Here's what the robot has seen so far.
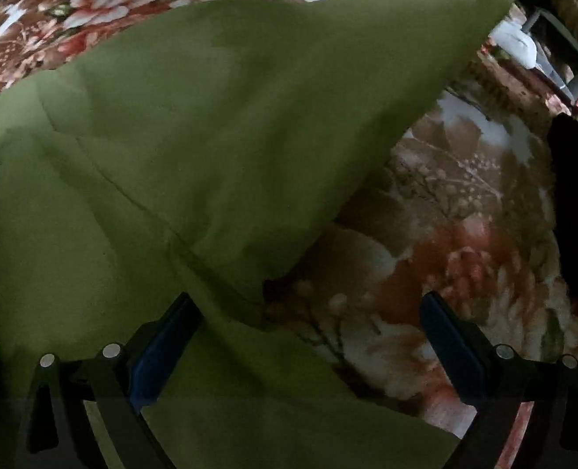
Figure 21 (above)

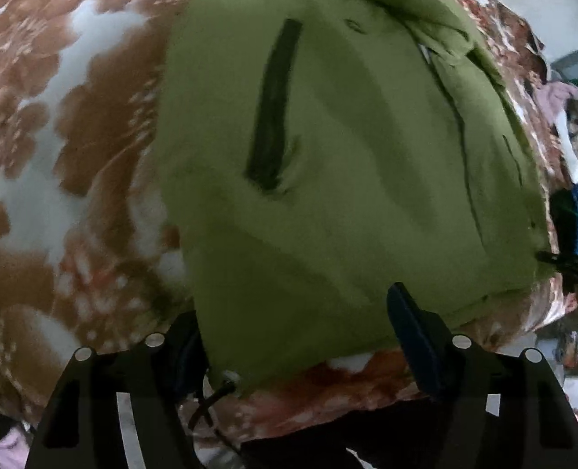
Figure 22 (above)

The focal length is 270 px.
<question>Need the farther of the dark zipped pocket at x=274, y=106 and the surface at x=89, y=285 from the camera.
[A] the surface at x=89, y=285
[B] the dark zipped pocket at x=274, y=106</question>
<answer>B</answer>
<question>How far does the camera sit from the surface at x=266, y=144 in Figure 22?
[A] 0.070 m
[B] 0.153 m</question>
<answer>B</answer>
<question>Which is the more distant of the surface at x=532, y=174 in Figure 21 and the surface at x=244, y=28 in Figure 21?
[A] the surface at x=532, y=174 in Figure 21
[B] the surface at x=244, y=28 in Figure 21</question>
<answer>A</answer>
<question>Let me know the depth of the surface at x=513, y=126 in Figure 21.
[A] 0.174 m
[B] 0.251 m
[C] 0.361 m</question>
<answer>B</answer>
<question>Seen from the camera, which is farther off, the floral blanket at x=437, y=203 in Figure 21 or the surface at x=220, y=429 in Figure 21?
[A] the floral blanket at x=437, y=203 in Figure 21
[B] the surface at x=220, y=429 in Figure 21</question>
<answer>A</answer>
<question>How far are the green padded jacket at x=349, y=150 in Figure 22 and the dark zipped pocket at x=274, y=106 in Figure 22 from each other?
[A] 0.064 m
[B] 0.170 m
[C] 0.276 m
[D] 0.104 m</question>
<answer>A</answer>
